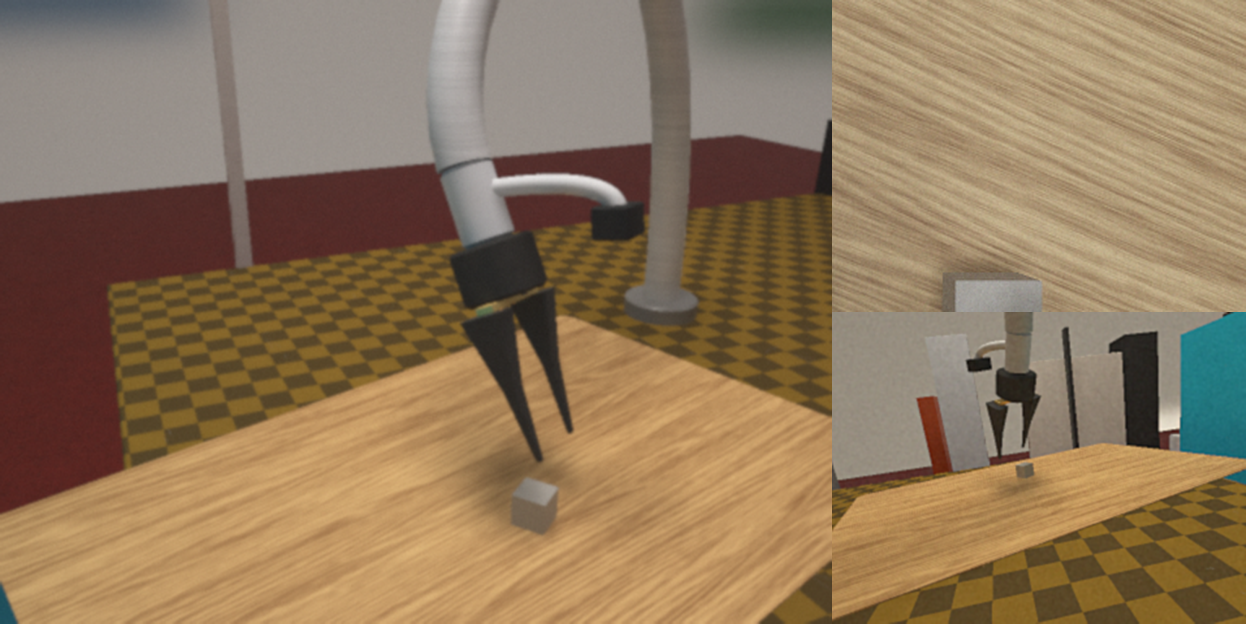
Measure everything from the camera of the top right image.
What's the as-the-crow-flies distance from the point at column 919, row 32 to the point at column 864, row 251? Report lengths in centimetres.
about 8.1 cm

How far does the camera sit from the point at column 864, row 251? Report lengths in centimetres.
about 20.7 cm

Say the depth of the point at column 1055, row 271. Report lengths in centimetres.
about 22.7 cm

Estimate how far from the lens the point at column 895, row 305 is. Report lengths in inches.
about 8.2 in

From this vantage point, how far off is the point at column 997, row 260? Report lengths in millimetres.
about 221 mm

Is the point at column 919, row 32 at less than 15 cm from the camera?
no

